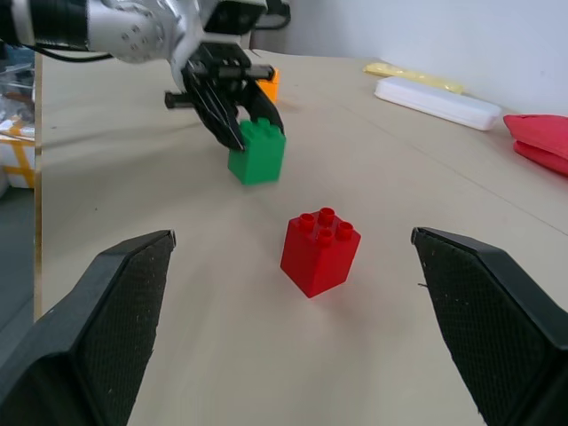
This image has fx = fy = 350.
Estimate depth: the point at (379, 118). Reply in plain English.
It's roughly 50.9 centimetres from the lens.

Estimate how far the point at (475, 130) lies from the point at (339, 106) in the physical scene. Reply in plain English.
It's about 21.2 centimetres.

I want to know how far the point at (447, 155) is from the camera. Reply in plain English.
Its depth is about 42.3 centimetres.

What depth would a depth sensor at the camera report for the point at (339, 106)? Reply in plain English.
The camera is 53.0 centimetres from the point at (339, 106).

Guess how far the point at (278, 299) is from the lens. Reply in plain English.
Its depth is about 19.9 centimetres.

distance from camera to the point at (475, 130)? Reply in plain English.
The camera is 53.5 centimetres from the point at (475, 130).

